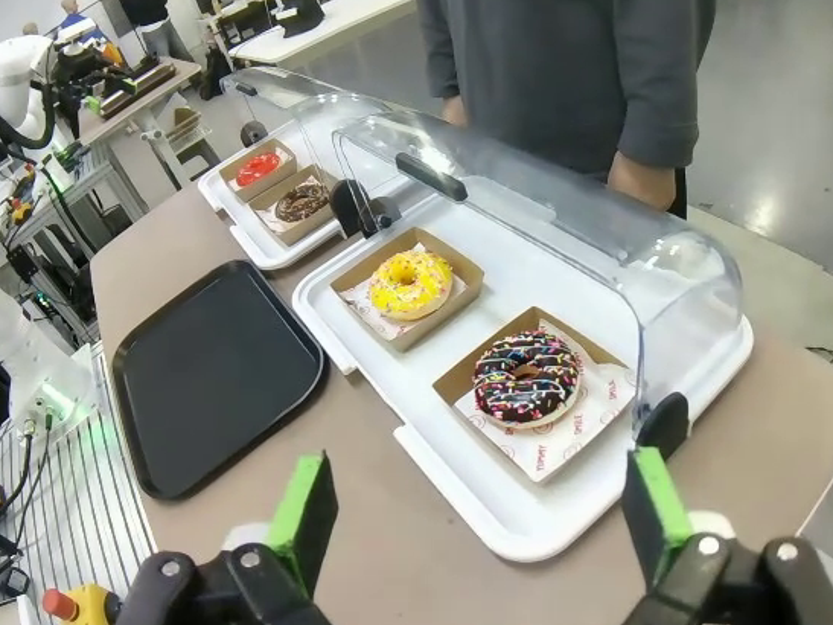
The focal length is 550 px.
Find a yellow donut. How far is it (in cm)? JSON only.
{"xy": [411, 282], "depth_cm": 60.3}
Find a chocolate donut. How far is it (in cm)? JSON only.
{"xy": [526, 377], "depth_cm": 45.6}
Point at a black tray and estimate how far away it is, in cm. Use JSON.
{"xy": [221, 366], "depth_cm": 63.3}
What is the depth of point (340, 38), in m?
1.579
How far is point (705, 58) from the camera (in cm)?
258.4
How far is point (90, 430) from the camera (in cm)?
80.8
